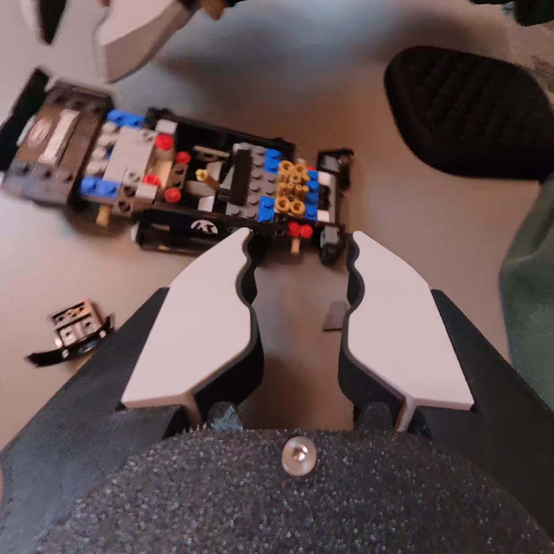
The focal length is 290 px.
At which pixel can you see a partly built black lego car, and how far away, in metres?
[182, 186], 0.152 metres

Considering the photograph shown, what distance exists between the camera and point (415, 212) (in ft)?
0.663

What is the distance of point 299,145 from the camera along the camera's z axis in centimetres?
19.7

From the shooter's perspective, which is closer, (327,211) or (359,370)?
(359,370)

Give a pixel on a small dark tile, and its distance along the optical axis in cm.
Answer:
(335, 315), 16.9 cm

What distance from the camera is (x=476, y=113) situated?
21.6 cm

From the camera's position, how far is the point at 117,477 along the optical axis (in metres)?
0.051

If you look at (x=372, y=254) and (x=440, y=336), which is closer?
(x=440, y=336)

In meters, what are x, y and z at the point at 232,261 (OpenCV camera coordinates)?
(-0.015, -0.006, 0.105)

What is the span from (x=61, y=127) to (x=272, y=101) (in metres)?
0.129

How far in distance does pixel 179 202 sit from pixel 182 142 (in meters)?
0.039

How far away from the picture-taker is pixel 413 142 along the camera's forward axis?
0.212 metres

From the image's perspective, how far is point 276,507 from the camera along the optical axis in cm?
4.6

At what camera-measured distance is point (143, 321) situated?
0.084 metres

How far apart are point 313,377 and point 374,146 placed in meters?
0.172

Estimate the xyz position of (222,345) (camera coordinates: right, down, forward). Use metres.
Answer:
(-0.013, 0.016, 0.075)

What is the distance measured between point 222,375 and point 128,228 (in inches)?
4.82

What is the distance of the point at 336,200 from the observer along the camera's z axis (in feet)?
0.567

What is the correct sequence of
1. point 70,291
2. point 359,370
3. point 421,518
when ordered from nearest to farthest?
point 421,518
point 359,370
point 70,291
